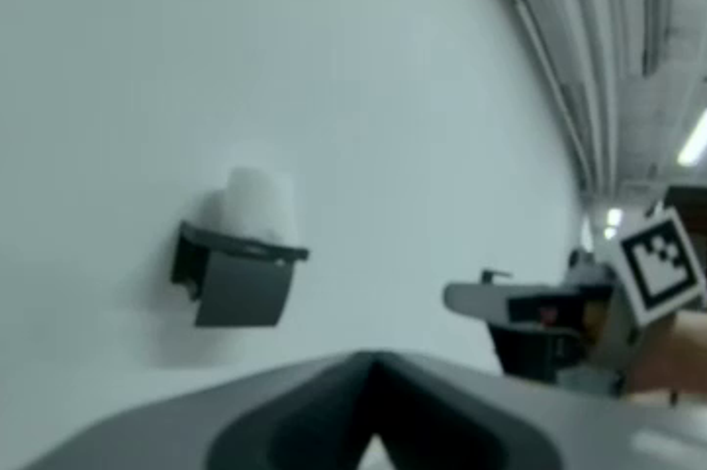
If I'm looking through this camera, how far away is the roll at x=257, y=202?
38.2 cm
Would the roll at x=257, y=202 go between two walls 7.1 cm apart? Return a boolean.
false
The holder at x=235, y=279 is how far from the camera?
36.0 cm
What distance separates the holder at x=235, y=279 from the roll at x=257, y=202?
10.5 cm
